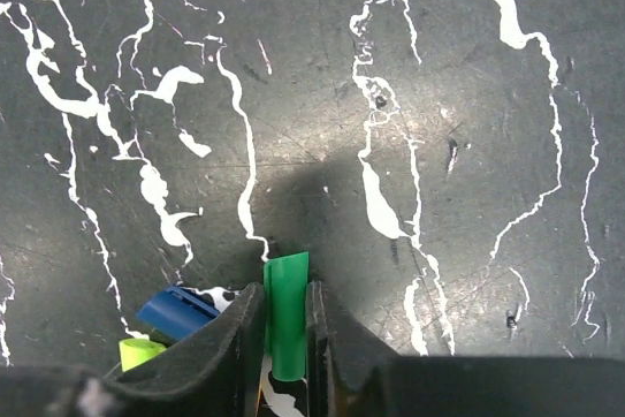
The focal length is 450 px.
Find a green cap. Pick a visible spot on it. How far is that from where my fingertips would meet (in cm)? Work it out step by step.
Where the fingertips would meet: at (285, 291), depth ≈ 14.9 cm
Green cap: at (137, 350), depth ≈ 14.5 cm
Forward = object depth − fingertip depth = 14.5 − 14.9 = -0.4 cm
Right of the fingertips ≈ -4.7 cm
Down from the fingertips ≈ 1.9 cm
Distance = √(forward² + right² + down²) = √((-0.4)² + (-4.7)² + 1.9²) = 5.1 cm
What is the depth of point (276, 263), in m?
0.144
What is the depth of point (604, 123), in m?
0.147
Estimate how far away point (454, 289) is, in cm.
15.3
